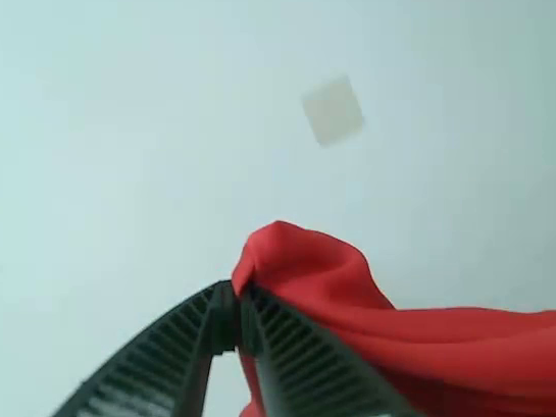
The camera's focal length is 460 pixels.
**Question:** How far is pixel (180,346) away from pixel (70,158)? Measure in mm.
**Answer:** It comes to 372 millimeters.

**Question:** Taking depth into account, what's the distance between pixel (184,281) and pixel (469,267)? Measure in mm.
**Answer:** Straight line: 337 millimeters.

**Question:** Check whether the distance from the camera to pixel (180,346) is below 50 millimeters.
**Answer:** no

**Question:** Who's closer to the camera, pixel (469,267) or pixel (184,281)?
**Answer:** The nearer one is pixel (184,281).

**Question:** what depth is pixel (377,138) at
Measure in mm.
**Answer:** Maybe 504 millimeters.

